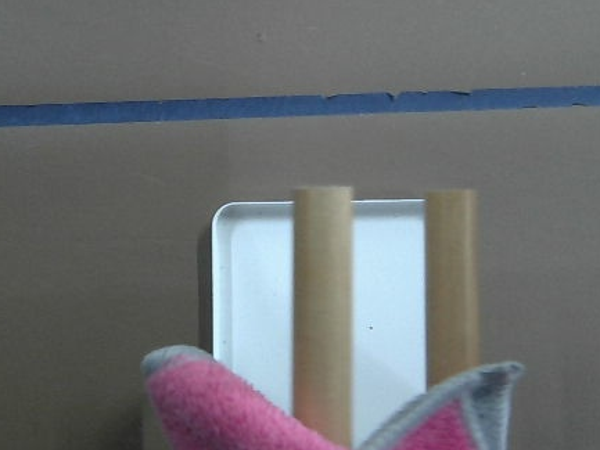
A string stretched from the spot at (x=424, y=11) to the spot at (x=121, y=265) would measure 185 millimetres.
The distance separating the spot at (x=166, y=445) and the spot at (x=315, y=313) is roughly 166 millimetres.
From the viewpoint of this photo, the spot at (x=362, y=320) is 298 millimetres away.
